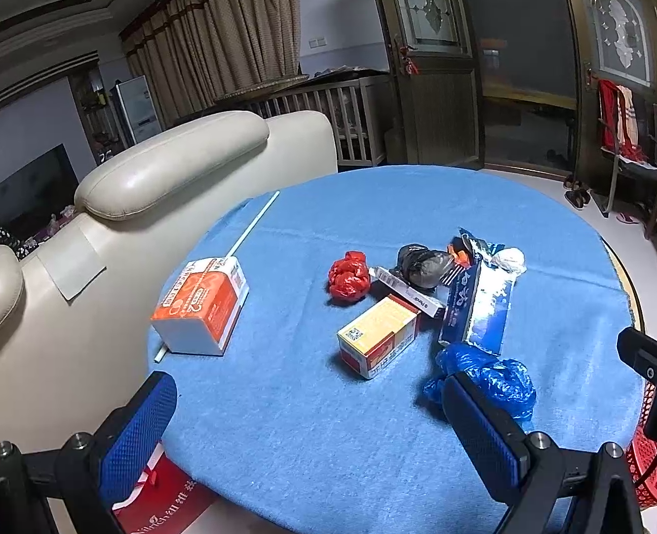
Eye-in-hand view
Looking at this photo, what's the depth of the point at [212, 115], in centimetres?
72.4 cm
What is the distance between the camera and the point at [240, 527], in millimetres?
656 mm
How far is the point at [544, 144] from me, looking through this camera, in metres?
2.263 m
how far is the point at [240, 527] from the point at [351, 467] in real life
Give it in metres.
0.769 m
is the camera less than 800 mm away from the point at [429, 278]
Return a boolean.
true
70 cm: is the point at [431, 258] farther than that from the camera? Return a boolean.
false
